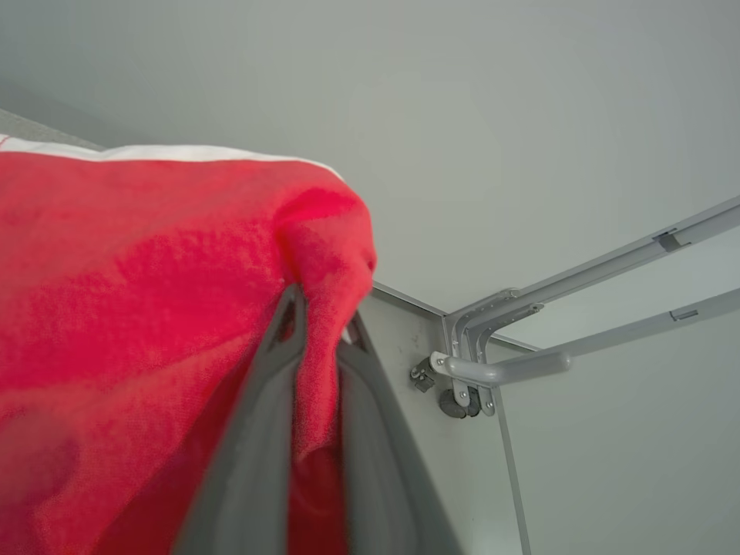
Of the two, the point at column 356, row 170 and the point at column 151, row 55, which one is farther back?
point at column 356, row 170
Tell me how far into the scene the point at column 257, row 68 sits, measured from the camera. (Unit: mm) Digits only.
426
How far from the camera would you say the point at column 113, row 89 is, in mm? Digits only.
422
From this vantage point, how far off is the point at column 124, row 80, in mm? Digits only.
415
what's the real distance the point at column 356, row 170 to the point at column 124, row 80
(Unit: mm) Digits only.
324
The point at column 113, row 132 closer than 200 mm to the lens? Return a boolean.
False
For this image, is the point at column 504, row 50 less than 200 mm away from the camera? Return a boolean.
False
